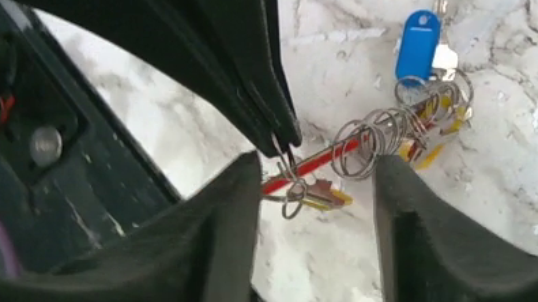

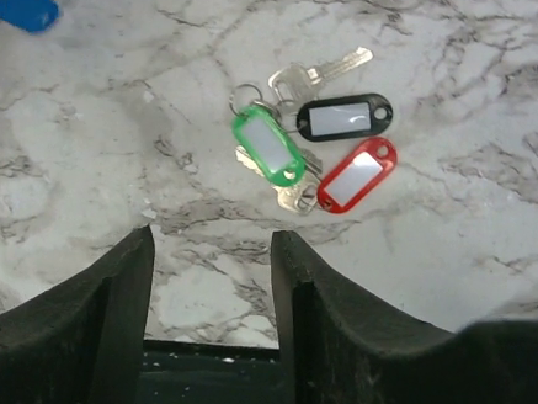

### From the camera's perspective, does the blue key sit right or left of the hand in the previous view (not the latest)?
Right

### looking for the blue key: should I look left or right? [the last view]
Left

